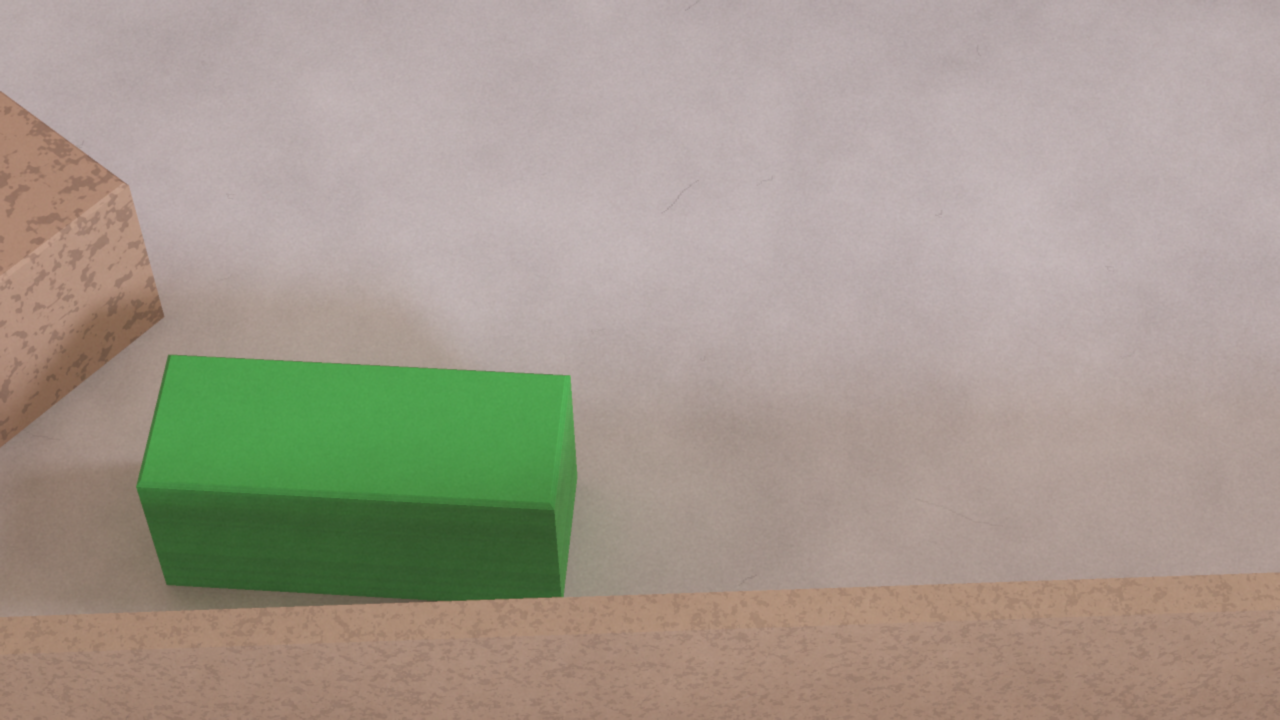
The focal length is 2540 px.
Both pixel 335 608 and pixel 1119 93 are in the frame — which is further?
pixel 1119 93

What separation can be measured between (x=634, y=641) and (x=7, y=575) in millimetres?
164

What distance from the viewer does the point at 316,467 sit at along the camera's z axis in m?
0.506

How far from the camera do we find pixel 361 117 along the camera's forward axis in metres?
0.616

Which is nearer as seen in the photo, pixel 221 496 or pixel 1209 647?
pixel 1209 647

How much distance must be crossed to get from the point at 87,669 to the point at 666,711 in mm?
103

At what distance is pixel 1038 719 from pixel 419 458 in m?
0.132

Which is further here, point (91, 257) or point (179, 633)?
point (91, 257)

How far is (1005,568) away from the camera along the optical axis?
534 millimetres

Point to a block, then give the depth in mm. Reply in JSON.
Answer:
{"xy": [360, 479], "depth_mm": 504}

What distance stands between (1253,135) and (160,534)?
0.901ft

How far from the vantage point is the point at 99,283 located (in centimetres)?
55.3

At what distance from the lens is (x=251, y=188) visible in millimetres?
603

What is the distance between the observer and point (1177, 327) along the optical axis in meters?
0.572

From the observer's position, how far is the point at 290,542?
517 mm

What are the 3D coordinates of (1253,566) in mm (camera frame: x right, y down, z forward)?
(129, 43, 533)

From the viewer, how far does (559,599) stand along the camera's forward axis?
0.443 metres

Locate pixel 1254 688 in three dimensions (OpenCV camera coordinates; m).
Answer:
(0.111, 0.060, 0.461)
